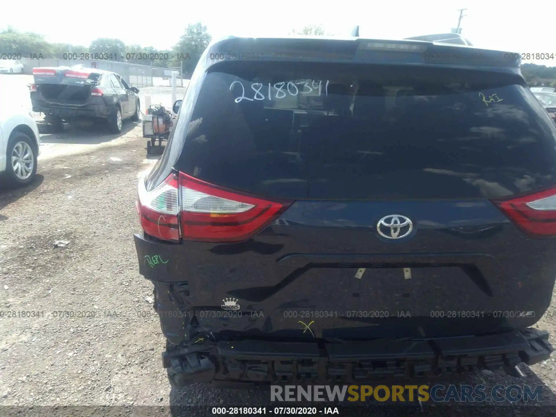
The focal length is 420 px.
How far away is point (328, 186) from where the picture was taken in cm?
179

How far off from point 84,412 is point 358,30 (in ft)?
9.45

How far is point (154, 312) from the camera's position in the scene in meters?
3.45

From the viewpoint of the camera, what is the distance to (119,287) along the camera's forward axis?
151 inches

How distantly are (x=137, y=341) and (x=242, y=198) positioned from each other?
187 cm

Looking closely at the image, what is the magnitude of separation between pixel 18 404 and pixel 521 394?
9.94 feet

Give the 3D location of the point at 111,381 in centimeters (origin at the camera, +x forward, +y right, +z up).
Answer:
(267, -105, -109)

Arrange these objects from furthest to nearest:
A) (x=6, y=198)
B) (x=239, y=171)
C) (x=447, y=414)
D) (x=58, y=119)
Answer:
(x=58, y=119)
(x=6, y=198)
(x=447, y=414)
(x=239, y=171)

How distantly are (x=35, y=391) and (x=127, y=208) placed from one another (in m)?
3.59

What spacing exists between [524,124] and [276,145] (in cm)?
116

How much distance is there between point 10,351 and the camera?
2.96m

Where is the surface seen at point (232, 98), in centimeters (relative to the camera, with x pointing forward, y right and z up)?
(188, -20, 49)

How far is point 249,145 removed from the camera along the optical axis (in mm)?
1826

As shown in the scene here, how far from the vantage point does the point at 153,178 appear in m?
2.10

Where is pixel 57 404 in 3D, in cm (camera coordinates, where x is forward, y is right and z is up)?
(249, -129, -115)

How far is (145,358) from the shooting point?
2.91 m

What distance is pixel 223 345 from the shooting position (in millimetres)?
1929

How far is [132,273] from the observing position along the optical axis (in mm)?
4082

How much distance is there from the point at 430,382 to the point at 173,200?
149 cm

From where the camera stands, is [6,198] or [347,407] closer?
[347,407]

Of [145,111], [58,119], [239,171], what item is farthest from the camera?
[145,111]

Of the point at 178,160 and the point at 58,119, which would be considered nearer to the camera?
the point at 178,160
